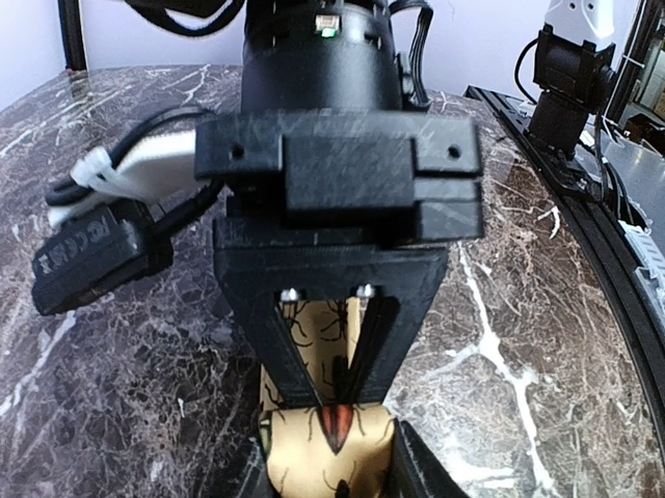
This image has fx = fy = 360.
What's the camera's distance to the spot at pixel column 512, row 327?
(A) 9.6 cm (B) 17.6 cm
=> (B) 17.6 cm
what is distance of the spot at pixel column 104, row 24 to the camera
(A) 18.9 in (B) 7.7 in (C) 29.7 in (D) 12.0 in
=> (A) 18.9 in
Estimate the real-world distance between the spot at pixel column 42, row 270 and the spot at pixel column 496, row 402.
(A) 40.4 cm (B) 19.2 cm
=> (B) 19.2 cm
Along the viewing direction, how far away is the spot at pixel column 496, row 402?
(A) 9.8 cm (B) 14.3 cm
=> (B) 14.3 cm
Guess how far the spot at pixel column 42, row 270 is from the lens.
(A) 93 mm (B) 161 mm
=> (A) 93 mm
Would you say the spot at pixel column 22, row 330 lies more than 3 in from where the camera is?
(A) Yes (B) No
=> (A) Yes
